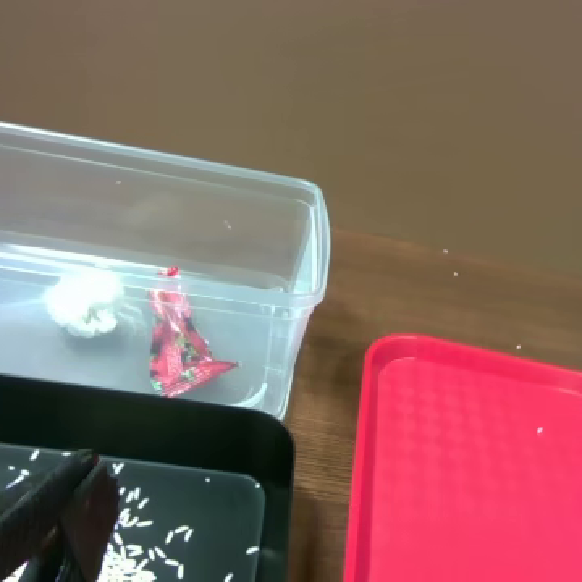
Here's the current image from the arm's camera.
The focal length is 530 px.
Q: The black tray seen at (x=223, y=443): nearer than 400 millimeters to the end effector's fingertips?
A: yes
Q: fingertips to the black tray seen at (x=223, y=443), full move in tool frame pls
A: left: 76 millimeters, down: 125 millimeters, forward: 147 millimeters
